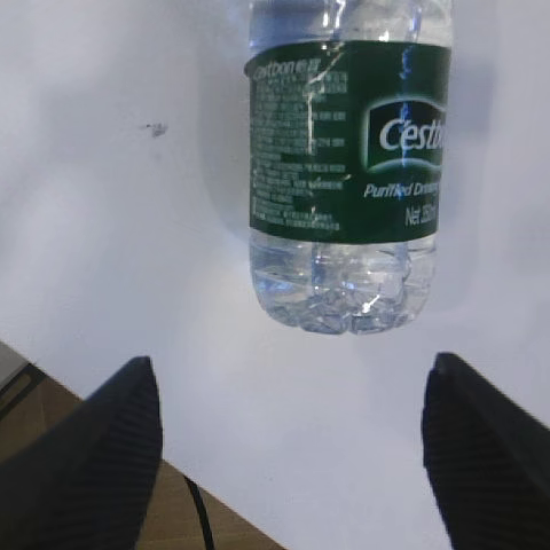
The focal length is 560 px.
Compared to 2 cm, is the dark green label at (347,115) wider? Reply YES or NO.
YES

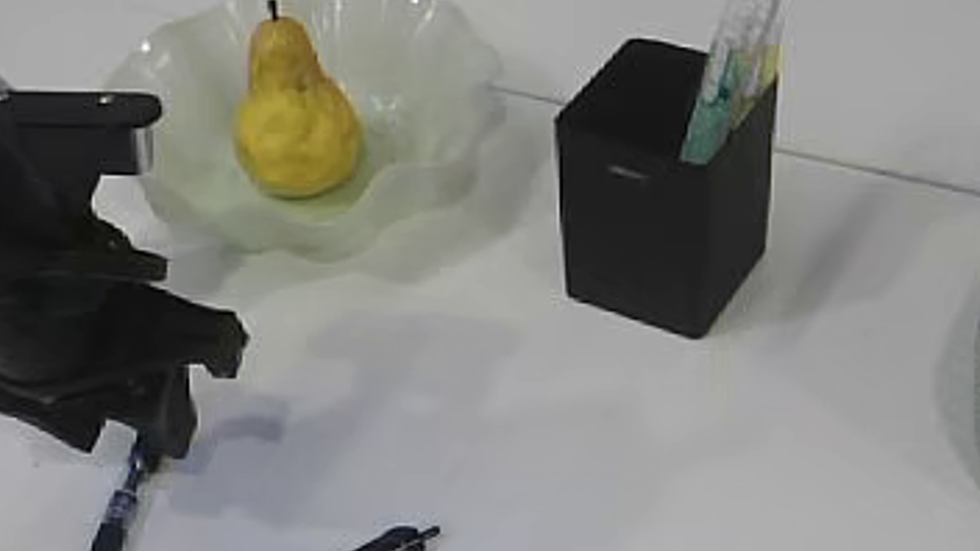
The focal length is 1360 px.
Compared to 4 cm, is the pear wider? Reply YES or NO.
YES

